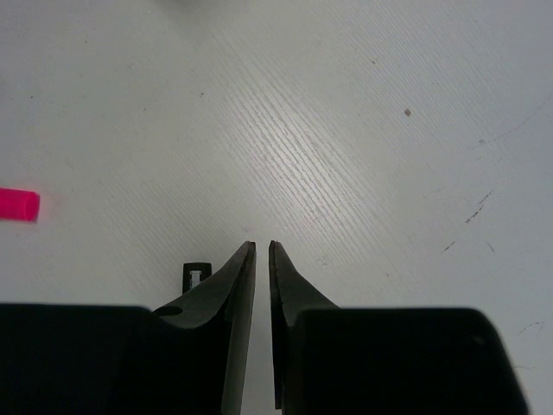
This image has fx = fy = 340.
- pixel x=63, y=218 depth estimate: 30cm
- pixel x=44, y=112 z-depth: 30cm
- pixel x=505, y=289 camera distance: 31cm
- true distance pixel x=63, y=218 to pixel x=494, y=219: 39cm
- camera-to-pixel x=494, y=219 distance: 31cm
